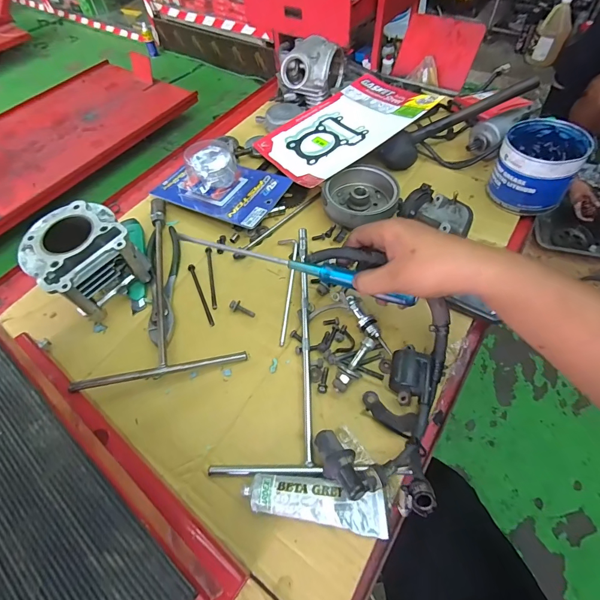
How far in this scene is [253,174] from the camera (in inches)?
22.95

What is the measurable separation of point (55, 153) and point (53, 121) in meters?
0.36

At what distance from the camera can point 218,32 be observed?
199.9cm

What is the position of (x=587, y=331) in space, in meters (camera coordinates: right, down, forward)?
(0.225, 0.024, 0.290)

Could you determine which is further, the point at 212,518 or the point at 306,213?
the point at 306,213

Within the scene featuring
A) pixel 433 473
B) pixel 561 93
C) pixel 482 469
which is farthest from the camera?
pixel 561 93

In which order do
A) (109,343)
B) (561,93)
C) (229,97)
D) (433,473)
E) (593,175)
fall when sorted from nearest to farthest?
(109,343) < (433,473) < (561,93) < (593,175) < (229,97)

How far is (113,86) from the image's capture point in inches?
74.45

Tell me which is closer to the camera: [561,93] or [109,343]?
[109,343]

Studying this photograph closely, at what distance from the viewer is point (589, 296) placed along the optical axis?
0.29 meters

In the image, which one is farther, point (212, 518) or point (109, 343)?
point (109, 343)

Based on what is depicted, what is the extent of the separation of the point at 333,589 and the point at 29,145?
6.824ft

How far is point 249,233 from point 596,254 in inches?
53.23

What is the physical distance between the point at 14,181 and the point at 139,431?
1623 millimetres

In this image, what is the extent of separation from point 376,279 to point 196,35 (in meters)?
2.56

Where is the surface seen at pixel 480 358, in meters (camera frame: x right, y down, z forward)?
(0.541, 0.174, 1.105)

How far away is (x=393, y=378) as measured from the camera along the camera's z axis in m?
0.38

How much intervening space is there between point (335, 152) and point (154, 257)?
1.076 ft

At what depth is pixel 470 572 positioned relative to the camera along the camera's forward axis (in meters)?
0.49

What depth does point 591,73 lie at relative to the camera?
46.30 inches

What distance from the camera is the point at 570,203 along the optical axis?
129.7 centimetres

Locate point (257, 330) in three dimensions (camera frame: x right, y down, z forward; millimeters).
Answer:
(-54, 37, 446)

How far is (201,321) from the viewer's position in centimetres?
45.8
